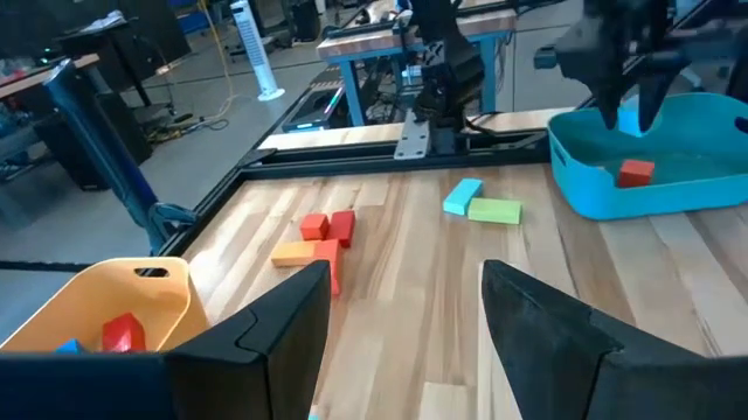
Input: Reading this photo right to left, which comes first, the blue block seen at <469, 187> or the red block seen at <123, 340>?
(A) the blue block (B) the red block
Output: (A) the blue block
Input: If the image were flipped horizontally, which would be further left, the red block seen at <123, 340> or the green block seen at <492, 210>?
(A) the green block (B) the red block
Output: (A) the green block
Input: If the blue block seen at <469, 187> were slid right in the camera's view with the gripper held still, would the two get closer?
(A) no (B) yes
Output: (A) no
